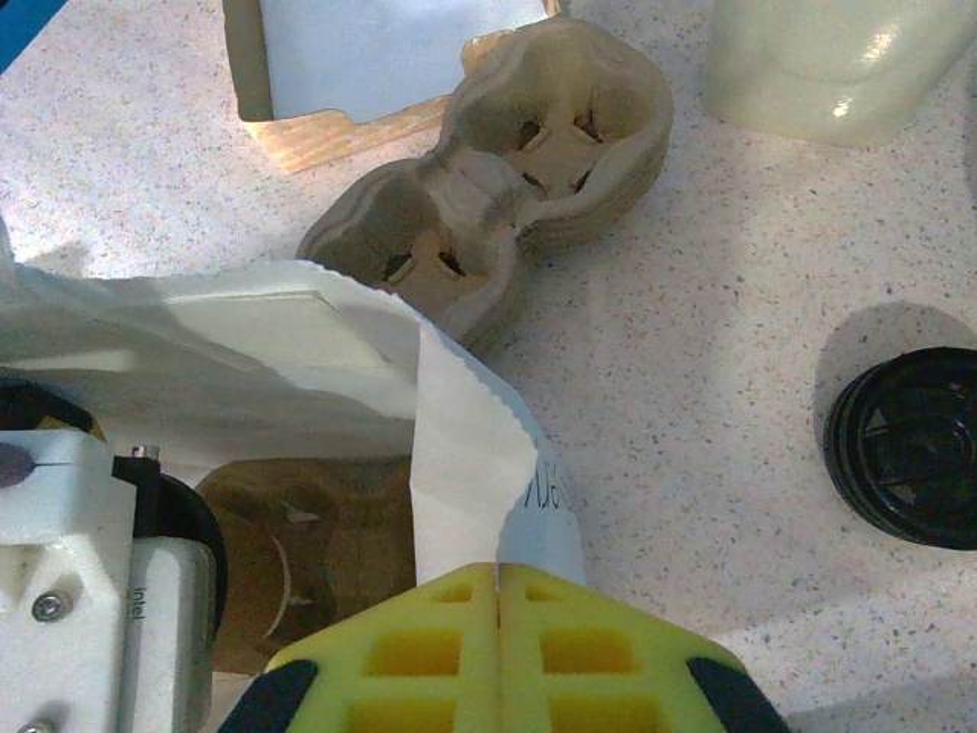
Q: How far must the end effector move forward until its tips are level with the black lid?
A: ~17.2 centimetres
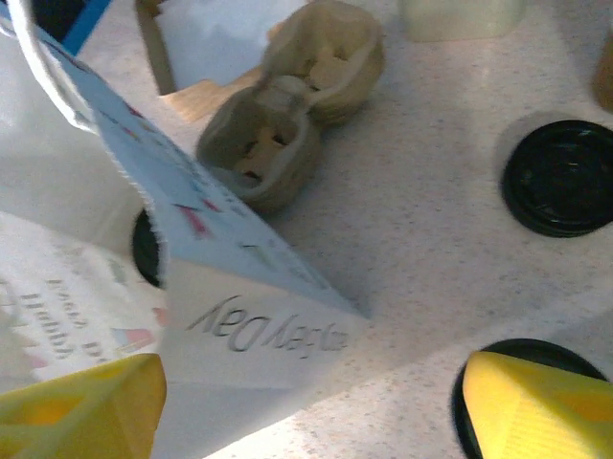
Q: How far must the end effector move forward until its tips are level with the black lid at <558, 172>?
A: ~22.4 centimetres
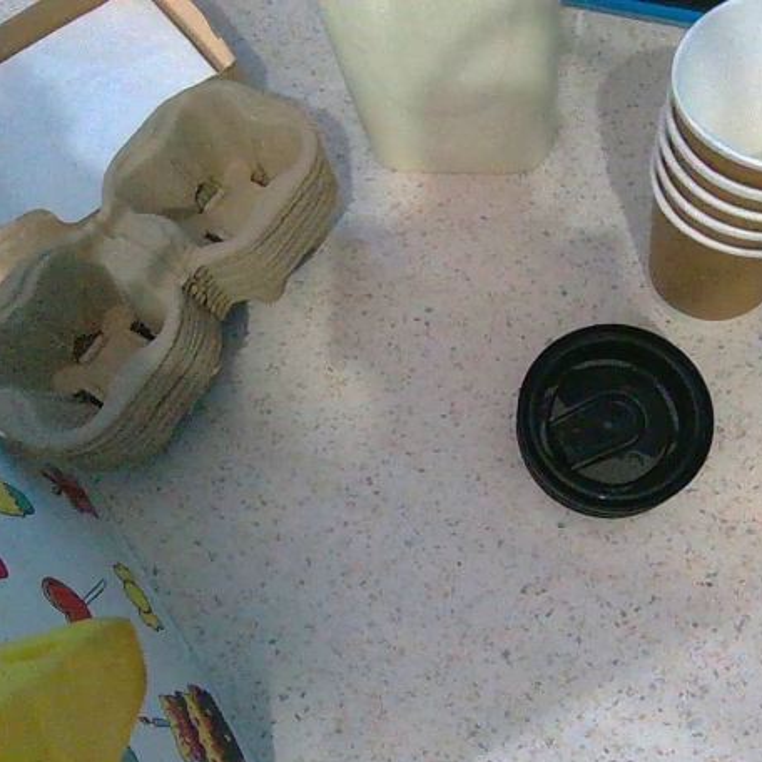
Q: How far must the end effector move forward until its tips are level with the black lid?
A: ~21.4 centimetres
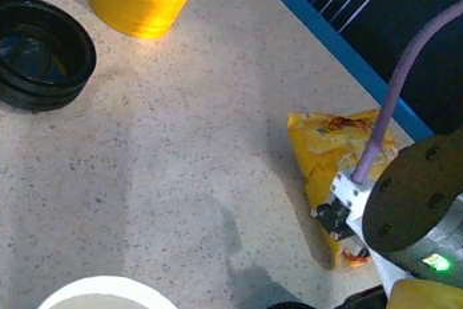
Q: How far must the end effector move forward until its tips are level with the chip bag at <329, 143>?
A: ~31.7 centimetres
